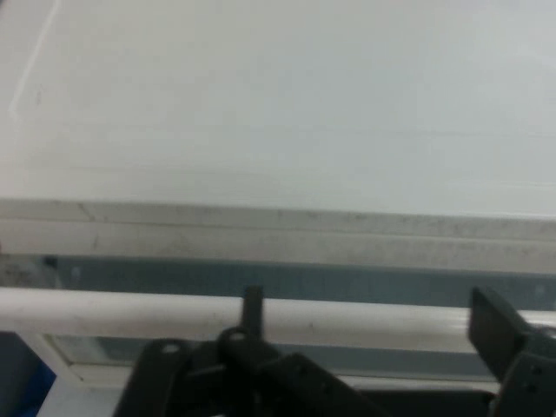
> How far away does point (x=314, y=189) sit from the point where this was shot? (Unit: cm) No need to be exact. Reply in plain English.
From the viewpoint of this photo, point (x=314, y=189) is 28 cm away.
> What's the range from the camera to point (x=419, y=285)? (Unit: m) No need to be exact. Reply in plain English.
Point (x=419, y=285) appears at a camera distance of 0.31 m.
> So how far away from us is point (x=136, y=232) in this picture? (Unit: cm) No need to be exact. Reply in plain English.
Measured from the camera, point (x=136, y=232) is 29 cm away.
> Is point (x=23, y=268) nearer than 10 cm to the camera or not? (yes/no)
No
